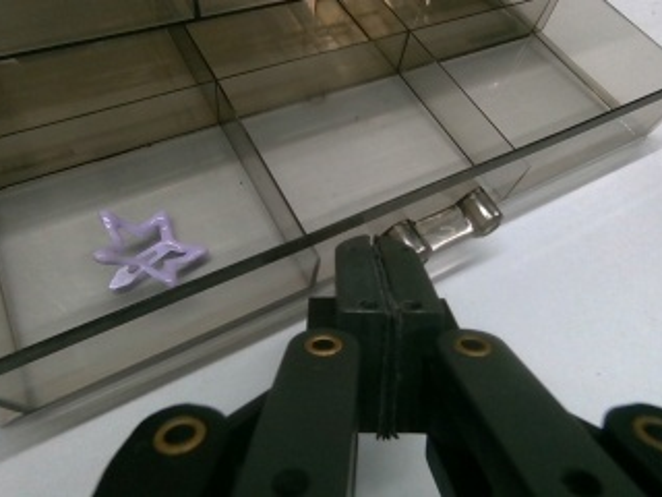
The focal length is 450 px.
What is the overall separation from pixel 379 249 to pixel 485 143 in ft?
0.30

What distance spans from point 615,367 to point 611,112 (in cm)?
7.4

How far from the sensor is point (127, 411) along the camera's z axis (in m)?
0.10

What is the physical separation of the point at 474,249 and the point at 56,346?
11.3 centimetres

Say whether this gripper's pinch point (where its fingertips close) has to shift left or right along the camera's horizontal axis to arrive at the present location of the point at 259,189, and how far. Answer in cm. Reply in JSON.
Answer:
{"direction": "left", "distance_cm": 3.0}

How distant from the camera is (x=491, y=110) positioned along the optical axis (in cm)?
17.3

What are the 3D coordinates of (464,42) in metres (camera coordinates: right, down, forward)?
(0.054, -0.083, 0.182)

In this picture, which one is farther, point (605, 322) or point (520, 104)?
point (520, 104)

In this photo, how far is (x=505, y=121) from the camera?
0.17m

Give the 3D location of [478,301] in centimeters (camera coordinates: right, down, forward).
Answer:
(4.3, 1.5, 13.1)

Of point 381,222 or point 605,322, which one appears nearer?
point 381,222

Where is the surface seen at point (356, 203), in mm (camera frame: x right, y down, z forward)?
(8, -14, 143)

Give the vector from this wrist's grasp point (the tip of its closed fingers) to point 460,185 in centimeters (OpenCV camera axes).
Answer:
(2.5, -2.4, 0.2)

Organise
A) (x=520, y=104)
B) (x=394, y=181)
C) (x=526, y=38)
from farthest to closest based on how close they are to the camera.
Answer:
(x=526, y=38)
(x=520, y=104)
(x=394, y=181)

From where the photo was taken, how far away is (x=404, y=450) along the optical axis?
0.11 meters

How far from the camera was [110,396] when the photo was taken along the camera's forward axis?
0.11 meters

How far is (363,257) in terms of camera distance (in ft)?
0.29

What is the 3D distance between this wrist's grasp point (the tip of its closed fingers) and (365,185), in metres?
0.04

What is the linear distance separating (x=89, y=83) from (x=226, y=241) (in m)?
0.08

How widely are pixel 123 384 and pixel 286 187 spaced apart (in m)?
0.07

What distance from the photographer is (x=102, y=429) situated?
0.336 feet

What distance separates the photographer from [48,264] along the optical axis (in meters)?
0.12

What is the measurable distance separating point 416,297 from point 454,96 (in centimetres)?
12.2

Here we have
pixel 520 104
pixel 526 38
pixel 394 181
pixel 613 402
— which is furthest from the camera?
pixel 526 38

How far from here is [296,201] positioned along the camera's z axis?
0.14m

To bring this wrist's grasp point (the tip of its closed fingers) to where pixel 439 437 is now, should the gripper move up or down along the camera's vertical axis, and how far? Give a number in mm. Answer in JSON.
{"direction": "down", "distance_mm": 22}

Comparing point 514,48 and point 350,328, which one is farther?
point 514,48
